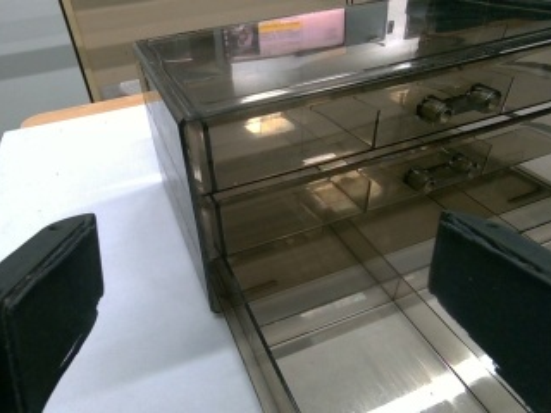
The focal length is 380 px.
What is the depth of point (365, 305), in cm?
18.2
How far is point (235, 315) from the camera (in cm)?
18.2
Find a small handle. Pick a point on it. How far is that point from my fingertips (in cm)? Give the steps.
Where the fingertips would meet: at (256, 231), depth ≈ 11.4 cm
Small handle: at (457, 102), depth ≈ 15.6 cm
Forward = object depth - fingertip depth = 15.6 - 11.4 = 4.2 cm
Right of the fingertips ≈ 8.8 cm
Down from the fingertips ≈ -5.1 cm
Distance = √(forward² + right² + down²) = √(4.2² + 8.8² + (-5.1)²) = 11.0 cm
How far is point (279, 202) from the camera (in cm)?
15.9
